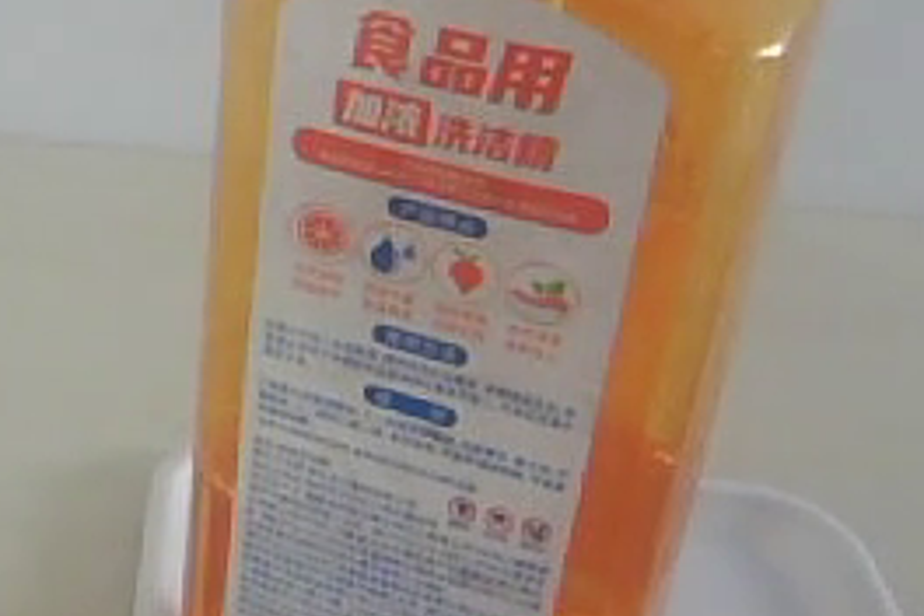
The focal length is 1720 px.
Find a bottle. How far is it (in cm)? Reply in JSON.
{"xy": [523, 12], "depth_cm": 25.0}
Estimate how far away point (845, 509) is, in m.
0.49
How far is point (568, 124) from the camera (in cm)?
25.4
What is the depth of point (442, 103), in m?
0.26
